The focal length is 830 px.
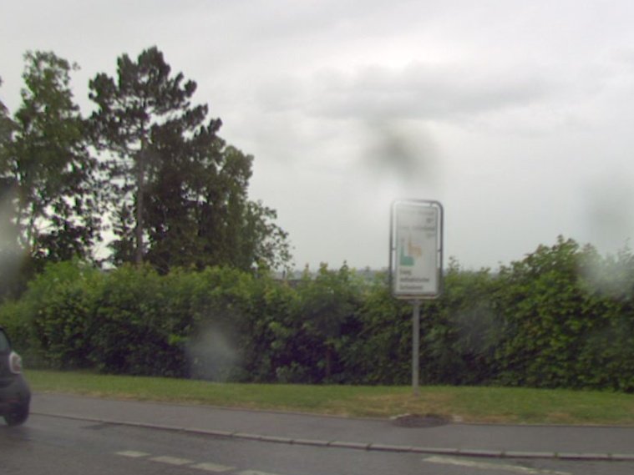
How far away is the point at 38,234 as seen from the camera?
50.8m

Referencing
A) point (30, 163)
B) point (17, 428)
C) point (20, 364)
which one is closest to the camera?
point (20, 364)

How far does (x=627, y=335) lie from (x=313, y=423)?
5908mm

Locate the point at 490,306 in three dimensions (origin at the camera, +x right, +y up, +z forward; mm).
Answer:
(3165, -1229, 15216)

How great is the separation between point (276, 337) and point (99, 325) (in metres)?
7.89

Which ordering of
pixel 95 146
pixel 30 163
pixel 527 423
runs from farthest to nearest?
pixel 95 146 > pixel 30 163 > pixel 527 423

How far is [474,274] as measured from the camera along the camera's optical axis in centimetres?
1611

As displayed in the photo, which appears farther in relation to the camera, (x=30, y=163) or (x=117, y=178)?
(x=117, y=178)

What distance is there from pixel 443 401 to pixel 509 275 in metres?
4.76

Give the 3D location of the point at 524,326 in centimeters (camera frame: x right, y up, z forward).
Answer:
(361, -152, 1453)

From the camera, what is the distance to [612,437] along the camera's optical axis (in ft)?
29.0

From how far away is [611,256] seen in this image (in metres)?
14.7

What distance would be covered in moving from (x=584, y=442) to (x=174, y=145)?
150ft

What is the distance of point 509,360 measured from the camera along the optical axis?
14790mm

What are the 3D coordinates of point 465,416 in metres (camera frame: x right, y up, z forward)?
(1.85, -2.17, 10.29)

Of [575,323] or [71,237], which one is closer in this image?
[575,323]

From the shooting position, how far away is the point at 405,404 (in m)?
11.3

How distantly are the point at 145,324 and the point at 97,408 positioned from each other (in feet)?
30.2

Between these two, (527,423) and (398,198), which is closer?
(527,423)

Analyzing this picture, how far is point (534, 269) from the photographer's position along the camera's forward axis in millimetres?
15279

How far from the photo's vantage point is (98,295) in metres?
23.9

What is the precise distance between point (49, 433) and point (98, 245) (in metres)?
43.7

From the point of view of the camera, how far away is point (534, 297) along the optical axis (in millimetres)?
14587
